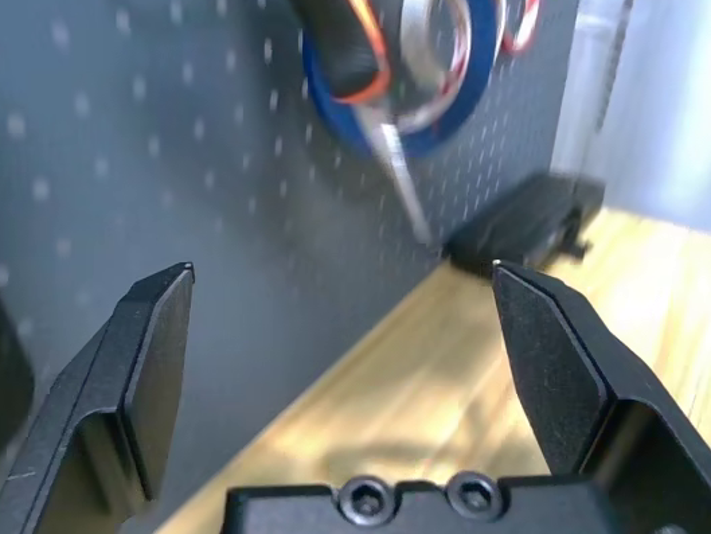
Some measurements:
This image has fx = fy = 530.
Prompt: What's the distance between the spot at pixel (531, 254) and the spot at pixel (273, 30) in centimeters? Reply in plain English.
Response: It's about 34.9 centimeters.

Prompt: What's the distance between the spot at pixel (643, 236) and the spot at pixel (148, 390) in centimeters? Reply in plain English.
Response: It's about 64.3 centimeters.

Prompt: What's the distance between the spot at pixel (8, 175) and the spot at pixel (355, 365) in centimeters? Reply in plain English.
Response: It's about 29.9 centimeters.

